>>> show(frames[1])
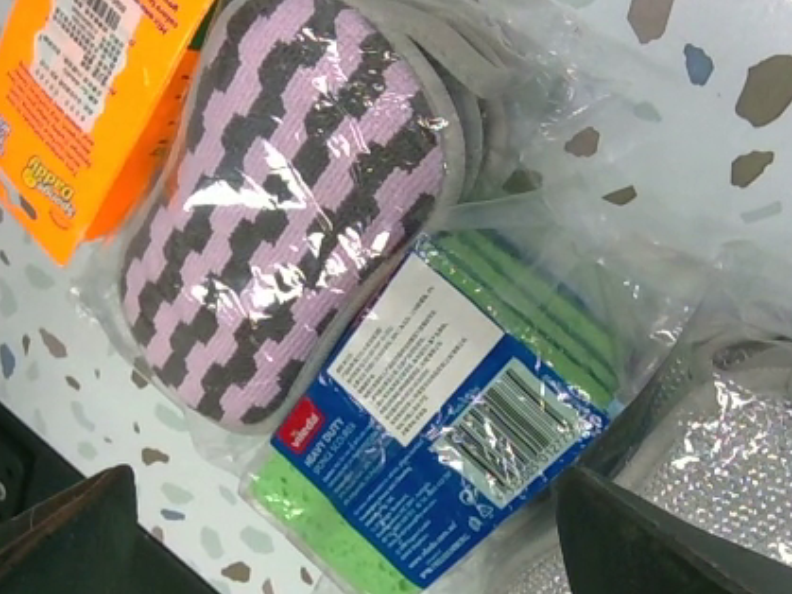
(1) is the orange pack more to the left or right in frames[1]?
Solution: Left
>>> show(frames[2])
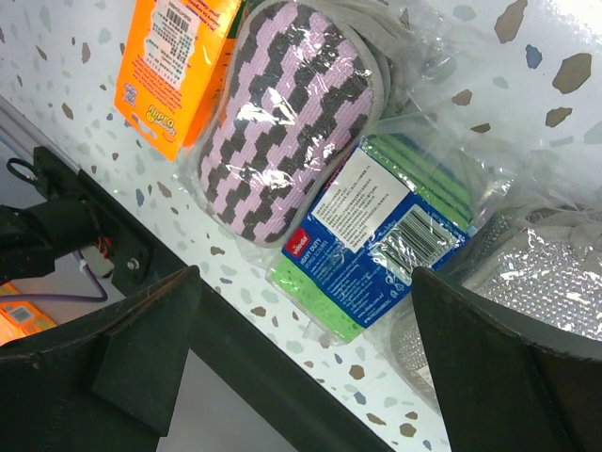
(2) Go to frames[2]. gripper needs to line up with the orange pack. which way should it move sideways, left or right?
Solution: Left
